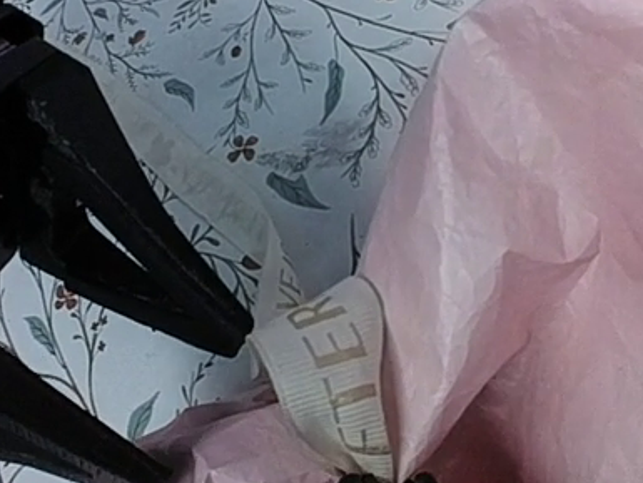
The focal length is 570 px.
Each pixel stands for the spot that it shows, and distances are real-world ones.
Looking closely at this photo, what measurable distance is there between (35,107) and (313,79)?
0.151 meters

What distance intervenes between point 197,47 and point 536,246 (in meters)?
0.244

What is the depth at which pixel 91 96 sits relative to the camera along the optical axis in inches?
4.83

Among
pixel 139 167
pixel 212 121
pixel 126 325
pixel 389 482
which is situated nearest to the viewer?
pixel 389 482

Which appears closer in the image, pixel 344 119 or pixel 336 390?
pixel 336 390

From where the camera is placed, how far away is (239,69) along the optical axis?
0.263 metres

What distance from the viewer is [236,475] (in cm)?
10.2

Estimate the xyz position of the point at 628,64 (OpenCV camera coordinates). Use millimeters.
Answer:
(42, -24, 67)

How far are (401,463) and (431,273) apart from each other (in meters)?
0.033

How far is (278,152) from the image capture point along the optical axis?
232 mm

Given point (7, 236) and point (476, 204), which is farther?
point (7, 236)

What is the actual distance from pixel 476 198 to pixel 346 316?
0.109ft

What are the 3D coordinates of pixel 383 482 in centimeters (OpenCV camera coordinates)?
(1.0, 4.1, 9.2)

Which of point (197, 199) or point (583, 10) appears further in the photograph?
point (197, 199)

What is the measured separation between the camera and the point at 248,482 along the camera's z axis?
10.1 cm

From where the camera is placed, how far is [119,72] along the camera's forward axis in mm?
298

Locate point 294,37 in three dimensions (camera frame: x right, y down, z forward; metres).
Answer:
(-0.014, -0.097, 0.260)

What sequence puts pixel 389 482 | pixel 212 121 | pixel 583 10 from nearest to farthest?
pixel 583 10, pixel 389 482, pixel 212 121

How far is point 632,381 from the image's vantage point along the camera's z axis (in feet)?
0.260

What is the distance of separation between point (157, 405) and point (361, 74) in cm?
15.8

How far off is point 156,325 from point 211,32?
19.3 centimetres

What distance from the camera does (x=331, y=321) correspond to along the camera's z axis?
0.339 ft

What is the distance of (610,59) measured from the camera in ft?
0.227
